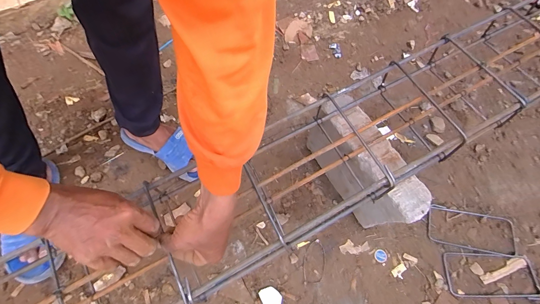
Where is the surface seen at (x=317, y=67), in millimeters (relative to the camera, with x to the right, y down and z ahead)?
(153, -269, 893)

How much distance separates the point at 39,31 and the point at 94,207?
0.937 meters

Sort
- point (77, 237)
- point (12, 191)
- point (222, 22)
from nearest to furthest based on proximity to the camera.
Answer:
point (222, 22) < point (12, 191) < point (77, 237)

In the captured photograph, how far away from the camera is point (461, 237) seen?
0.656 m

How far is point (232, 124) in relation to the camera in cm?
26.3

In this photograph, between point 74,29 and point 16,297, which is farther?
point 74,29

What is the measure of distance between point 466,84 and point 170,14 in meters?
0.968

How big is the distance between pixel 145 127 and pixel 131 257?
40.3 centimetres

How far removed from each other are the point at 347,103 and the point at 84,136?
69.0 centimetres

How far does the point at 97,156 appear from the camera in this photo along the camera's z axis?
73.1 centimetres

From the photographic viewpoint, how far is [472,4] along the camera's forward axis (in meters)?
1.009

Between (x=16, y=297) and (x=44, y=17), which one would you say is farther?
(x=44, y=17)

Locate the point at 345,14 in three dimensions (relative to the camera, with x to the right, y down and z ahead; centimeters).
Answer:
(27.1, -49.5, 100.3)

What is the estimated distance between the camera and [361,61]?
0.899 m

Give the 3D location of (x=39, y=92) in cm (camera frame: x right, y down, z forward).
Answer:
(-66.6, -17.3, 80.7)

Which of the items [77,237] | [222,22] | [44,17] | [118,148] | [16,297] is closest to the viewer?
[222,22]

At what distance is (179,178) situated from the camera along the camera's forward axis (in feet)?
2.312

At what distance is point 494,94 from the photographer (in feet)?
2.762

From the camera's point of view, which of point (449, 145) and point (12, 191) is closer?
point (12, 191)

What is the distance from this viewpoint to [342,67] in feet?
2.931

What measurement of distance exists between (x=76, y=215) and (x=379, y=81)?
2.681 ft

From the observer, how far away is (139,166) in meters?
0.721

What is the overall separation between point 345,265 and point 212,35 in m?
0.574
